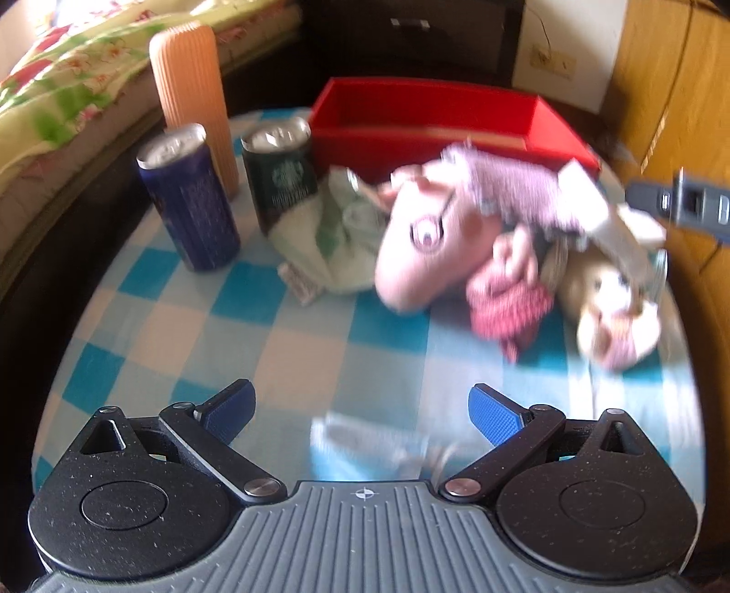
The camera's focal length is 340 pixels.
the checked worktop located at (283, 345) vs the point at (516, 223) closest = the point at (516, 223)
depth to the ribbed orange container located at (191, 92) = 22 centimeters
depth margin the pale green cloth located at (338, 237) over the pink plush toy located at (434, 256) = 6 centimeters
range to the purple cloth located at (516, 191) = 20 centimeters
nearer to lens (the point at (488, 70) / the point at (535, 308)) = the point at (535, 308)
the point at (407, 131) depth (from camera) = 41 centimeters
